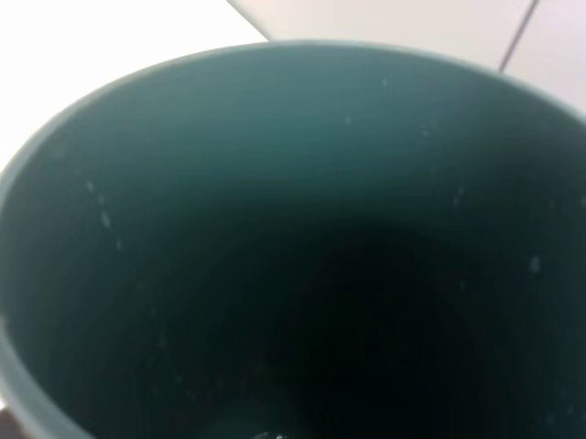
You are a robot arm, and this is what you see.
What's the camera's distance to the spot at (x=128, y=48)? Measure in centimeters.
Estimated at 51.2 centimeters.

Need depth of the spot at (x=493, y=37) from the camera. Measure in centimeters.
Maybe 37.8 centimeters.

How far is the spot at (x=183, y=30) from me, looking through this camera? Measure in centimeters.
It's roughly 55.4 centimeters from the lens.

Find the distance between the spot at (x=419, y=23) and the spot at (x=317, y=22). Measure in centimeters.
12.7 centimeters or so.

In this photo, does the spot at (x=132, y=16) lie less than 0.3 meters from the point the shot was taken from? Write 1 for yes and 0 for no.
0

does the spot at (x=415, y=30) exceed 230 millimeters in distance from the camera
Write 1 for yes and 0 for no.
1

